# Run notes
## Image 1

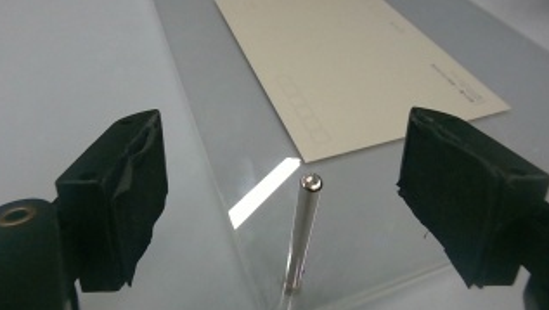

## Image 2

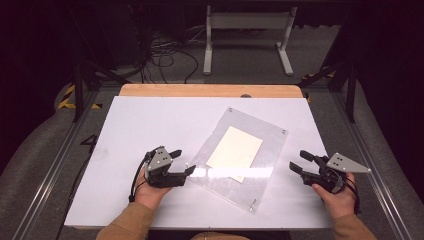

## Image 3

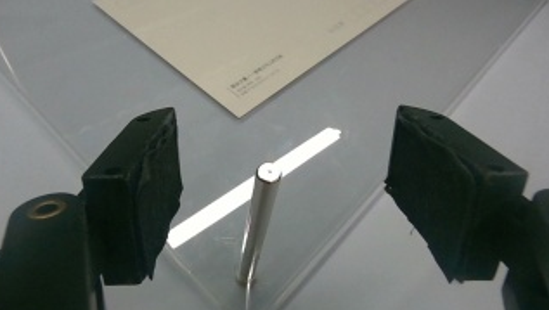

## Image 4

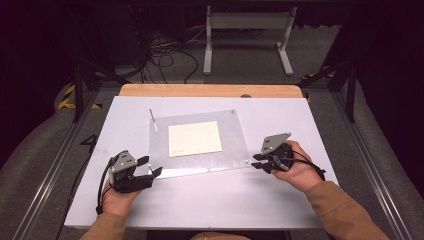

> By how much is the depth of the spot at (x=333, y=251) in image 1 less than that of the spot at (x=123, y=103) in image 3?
3.2cm
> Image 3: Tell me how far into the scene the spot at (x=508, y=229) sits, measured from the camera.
7.6cm
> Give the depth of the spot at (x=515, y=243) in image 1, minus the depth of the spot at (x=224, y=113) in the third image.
-11.1cm
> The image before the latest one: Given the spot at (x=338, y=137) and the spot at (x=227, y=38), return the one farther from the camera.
the spot at (x=227, y=38)
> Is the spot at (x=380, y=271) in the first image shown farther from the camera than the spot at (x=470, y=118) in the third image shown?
no
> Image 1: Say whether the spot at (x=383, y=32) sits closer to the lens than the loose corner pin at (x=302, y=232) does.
no
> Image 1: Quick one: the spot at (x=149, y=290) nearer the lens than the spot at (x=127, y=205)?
no
